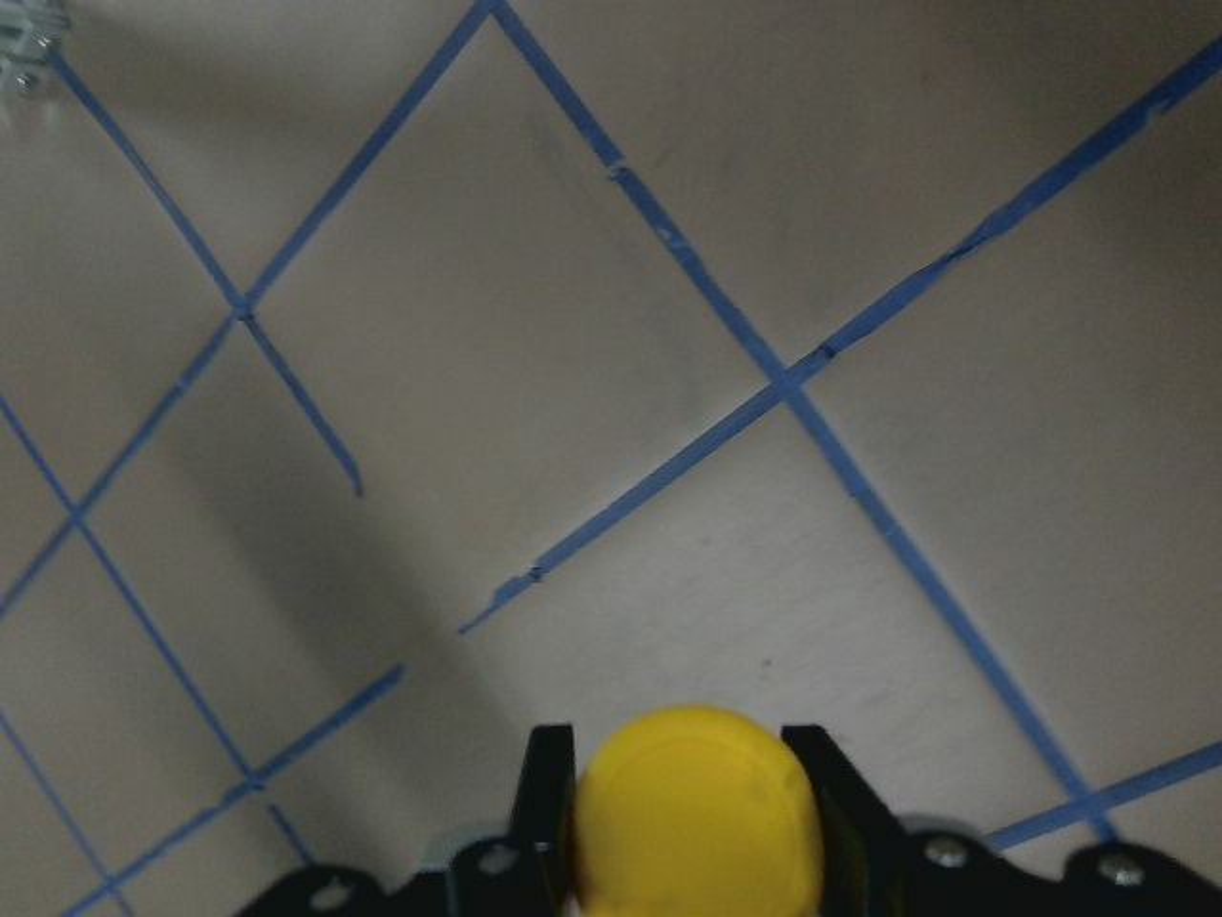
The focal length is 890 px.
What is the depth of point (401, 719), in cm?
57.5
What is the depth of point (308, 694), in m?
0.61
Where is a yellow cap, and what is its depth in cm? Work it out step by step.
Pixel: (694, 807)
Endpoints: (575, 811), (816, 811)
Size in pixels = 816 - 575 = 241 px
True size ≈ 3.6 cm
Depth = focal length · true size / size in pixels = 890 · 3.6 / 241 = 13.3 cm
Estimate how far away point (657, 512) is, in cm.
46.5
